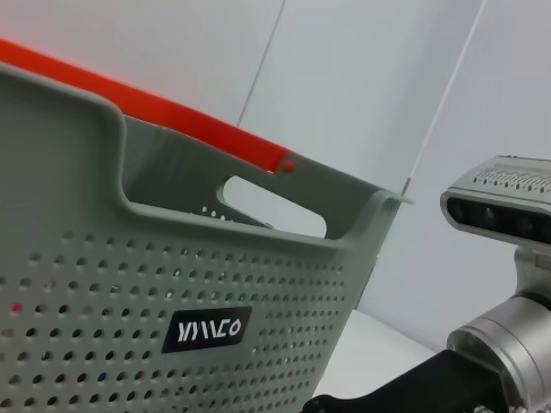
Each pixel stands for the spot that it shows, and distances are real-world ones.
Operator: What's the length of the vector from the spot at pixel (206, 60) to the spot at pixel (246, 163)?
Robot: 11.5 centimetres
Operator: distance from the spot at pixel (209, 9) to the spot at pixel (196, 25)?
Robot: 1.9 centimetres
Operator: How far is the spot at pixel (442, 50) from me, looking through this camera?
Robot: 92.1 centimetres
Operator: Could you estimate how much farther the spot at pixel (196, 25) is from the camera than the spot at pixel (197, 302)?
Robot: 27.4 centimetres
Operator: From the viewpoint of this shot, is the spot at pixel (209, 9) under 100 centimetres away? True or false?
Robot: true
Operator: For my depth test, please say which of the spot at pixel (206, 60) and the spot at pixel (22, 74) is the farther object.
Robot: the spot at pixel (206, 60)
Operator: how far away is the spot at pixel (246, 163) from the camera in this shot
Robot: 56.8 centimetres
